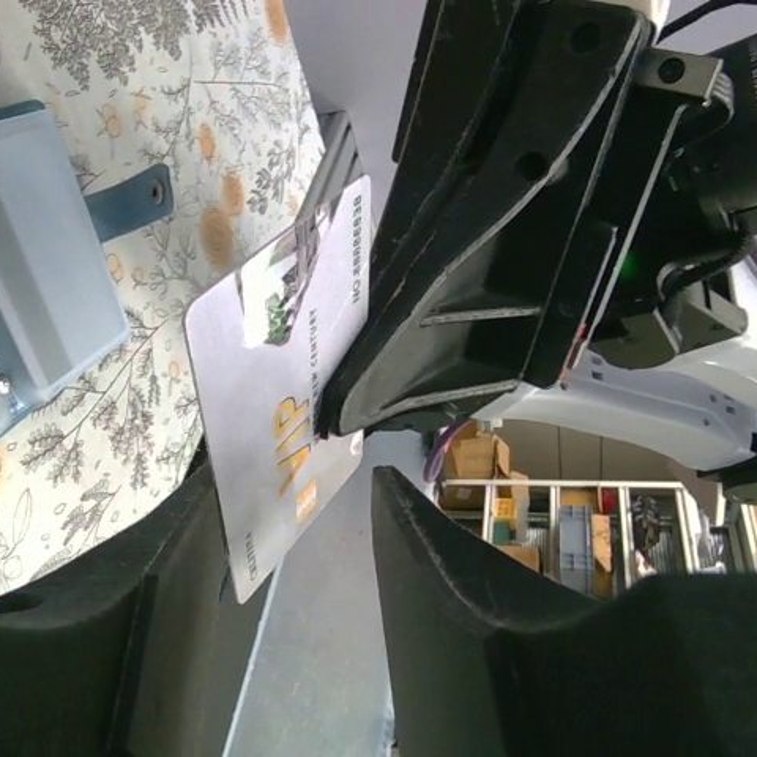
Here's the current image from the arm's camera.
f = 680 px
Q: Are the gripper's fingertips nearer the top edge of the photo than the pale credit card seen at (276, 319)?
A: no
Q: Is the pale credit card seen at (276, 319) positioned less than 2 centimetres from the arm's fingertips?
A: no
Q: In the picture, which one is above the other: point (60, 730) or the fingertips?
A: the fingertips
